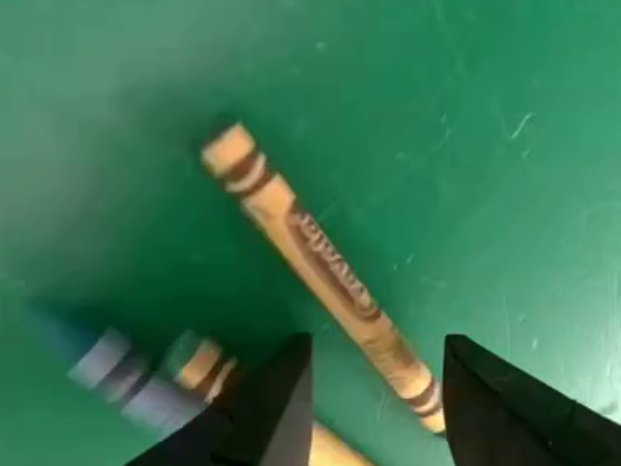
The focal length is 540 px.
Picture this frame reflected across its horizontal center line. On which side of the blue crayon at [112, 369], right or left, does the yellow crayon at [233, 158] land? -> Right
Suppose the blue crayon at [112, 369] and the yellow crayon at [233, 158] swapped spots. In the image, which side of the blue crayon at [112, 369] would the yellow crayon at [233, 158] then be on: right or left? -> Left
If y grows downward from the top of the photo, does the yellow crayon at [233, 158] have a bigger y than the blue crayon at [112, 369]? -> No
